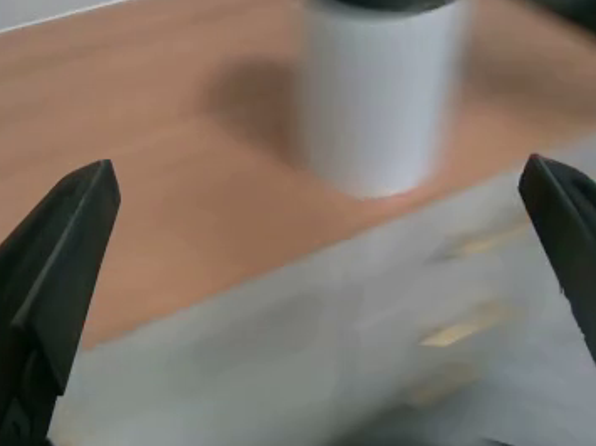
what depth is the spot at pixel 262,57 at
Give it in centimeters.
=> 75.0 centimeters
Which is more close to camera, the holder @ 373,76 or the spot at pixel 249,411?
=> The holder @ 373,76
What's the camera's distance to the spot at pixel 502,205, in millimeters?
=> 729 millimeters
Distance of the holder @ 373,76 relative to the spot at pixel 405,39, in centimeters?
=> 4.1 centimeters
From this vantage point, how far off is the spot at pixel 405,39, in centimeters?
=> 43.3 centimeters
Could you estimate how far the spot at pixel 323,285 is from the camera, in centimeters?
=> 61.9 centimeters
